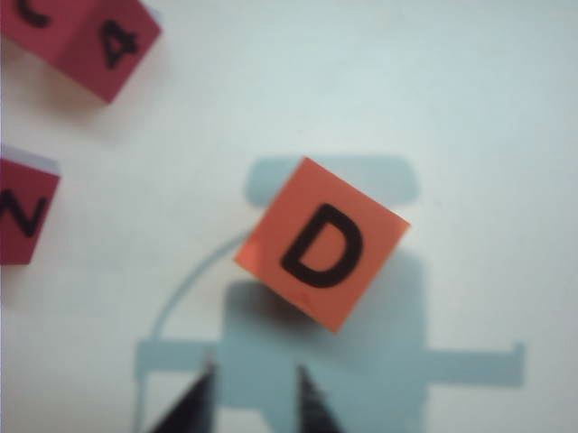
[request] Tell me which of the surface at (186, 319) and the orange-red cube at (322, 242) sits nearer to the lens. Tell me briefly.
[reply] The orange-red cube at (322, 242) is nearer.
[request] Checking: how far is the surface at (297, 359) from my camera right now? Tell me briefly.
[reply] Roughly 8.1 inches.
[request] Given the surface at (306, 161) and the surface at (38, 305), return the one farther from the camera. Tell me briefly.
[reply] The surface at (38, 305) lies farther out.
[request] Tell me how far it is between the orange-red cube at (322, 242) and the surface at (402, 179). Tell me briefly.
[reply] That's roughly 2.8 inches.
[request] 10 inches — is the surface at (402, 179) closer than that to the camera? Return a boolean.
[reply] True
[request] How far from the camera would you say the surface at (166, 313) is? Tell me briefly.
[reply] About 8.5 inches.
